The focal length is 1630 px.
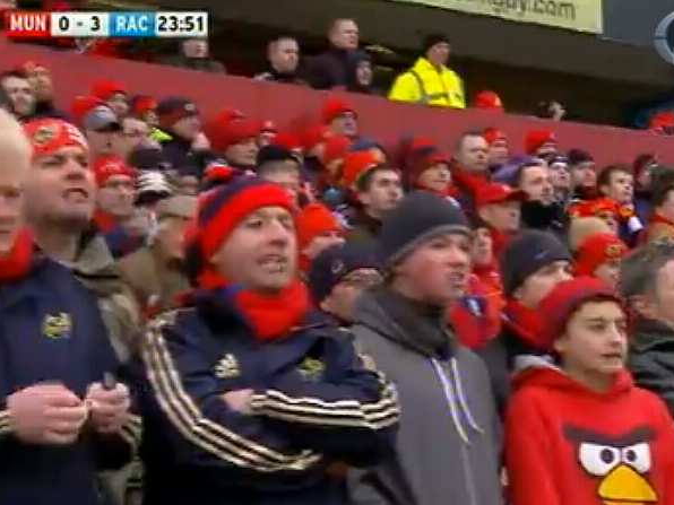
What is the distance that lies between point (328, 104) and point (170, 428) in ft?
32.3

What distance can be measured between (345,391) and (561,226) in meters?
6.90

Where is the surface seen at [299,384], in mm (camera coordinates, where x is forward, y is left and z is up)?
(4024, 93, -327)

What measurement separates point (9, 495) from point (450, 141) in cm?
1140

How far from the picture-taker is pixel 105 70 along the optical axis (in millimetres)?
12541

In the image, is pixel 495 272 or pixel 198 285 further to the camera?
pixel 495 272

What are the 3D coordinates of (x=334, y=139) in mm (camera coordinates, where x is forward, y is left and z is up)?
(12492, 22, 867)

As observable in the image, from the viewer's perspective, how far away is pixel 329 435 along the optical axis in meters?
3.97

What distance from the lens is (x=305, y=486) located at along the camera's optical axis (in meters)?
4.05

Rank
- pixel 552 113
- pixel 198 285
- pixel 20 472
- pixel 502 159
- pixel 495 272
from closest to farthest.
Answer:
pixel 20 472
pixel 198 285
pixel 495 272
pixel 502 159
pixel 552 113

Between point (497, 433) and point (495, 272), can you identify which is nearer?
point (497, 433)

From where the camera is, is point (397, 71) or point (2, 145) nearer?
point (2, 145)

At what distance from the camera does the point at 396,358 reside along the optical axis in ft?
15.7

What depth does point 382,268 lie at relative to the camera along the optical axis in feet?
17.0

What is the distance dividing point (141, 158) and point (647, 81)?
14.6 meters

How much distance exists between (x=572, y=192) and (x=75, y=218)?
9.57 m

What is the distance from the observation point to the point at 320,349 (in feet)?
13.7

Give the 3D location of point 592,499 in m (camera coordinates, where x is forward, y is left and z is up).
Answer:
(4.85, -0.76, -0.74)

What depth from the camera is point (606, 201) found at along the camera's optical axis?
40.3 ft

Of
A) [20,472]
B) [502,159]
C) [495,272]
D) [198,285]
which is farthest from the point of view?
[502,159]

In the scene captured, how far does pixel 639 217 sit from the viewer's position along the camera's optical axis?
1265 centimetres

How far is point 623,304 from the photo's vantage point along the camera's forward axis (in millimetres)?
5651

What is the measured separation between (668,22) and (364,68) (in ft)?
25.9
